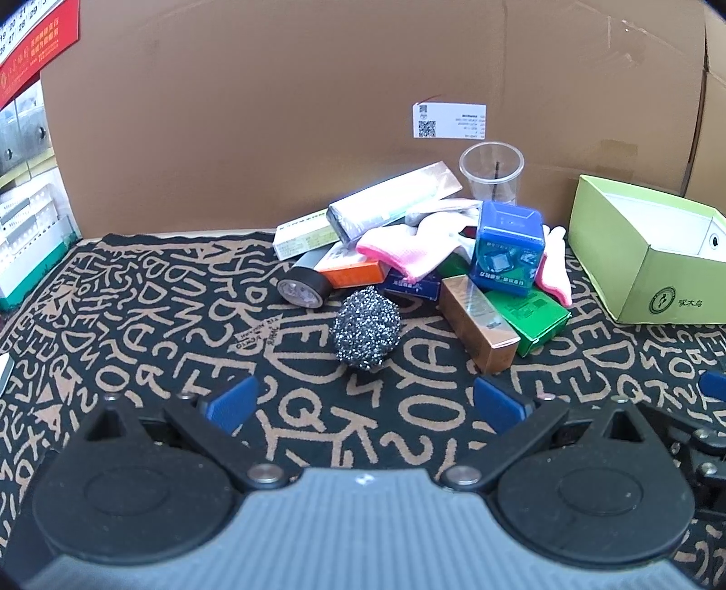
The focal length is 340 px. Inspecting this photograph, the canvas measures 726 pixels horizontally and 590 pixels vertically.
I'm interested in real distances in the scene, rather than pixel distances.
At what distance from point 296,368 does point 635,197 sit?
0.438 meters

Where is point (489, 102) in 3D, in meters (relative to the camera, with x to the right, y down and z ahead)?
(0.134, -0.206, 0.298)

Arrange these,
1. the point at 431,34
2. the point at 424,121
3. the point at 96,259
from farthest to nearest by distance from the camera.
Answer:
the point at 96,259
the point at 424,121
the point at 431,34

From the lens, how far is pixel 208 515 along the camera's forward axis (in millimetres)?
45

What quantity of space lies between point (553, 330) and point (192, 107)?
440 millimetres

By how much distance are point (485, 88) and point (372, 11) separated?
0.143 m

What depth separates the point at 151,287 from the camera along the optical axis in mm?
310

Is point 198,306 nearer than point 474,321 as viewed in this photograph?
No

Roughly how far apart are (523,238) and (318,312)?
0.175 metres

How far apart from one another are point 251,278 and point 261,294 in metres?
0.027

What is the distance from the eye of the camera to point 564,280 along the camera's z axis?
0.270m

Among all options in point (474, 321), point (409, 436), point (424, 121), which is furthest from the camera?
point (424, 121)

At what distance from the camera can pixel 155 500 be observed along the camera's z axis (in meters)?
0.045

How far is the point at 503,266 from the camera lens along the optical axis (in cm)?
24.3

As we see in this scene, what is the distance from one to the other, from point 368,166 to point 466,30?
0.191m

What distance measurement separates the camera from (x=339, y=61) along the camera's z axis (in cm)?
28.4

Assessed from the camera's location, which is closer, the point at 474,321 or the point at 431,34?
the point at 474,321

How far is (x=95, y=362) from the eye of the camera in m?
0.225

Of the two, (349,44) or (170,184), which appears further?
(170,184)

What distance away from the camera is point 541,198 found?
0.363 metres

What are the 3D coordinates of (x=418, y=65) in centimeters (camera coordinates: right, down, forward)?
(5.5, -23.5, 28.2)

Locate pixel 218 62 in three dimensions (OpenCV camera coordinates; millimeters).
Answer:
(-163, -260, 282)

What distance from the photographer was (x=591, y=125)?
0.961ft
